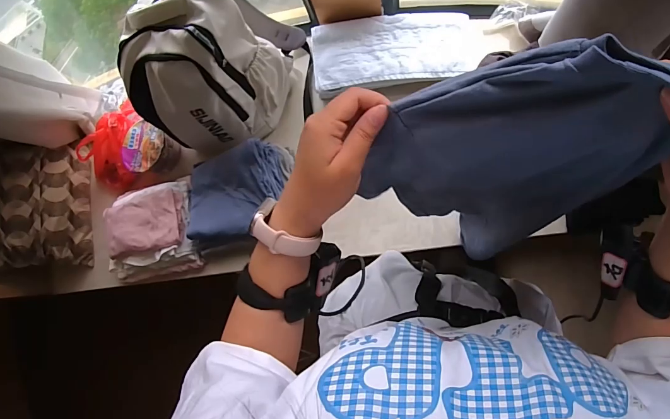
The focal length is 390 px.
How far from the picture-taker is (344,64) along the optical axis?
0.858m

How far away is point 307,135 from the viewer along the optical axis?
0.913ft

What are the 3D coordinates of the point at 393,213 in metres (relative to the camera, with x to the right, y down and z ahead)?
(0.128, 0.008, 0.849)

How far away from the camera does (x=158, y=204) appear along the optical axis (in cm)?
87.6

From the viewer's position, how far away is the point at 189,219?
877 millimetres

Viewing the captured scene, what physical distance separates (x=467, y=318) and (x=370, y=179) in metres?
0.187

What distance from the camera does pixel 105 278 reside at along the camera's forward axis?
97.1 cm

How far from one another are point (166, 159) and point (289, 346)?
757 mm

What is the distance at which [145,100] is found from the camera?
0.752 metres

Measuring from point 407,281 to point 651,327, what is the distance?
0.943 ft

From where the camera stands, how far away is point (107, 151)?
3.108 feet

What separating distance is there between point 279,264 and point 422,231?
59.7 centimetres

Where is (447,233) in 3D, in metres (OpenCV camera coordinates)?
(0.247, 0.051, 0.830)

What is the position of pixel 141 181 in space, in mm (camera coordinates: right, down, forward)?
(-522, -89, 947)

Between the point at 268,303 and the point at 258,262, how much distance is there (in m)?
0.036

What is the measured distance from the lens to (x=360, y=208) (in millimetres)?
862

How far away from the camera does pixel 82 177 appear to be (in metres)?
1.004

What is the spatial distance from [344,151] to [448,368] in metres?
0.164
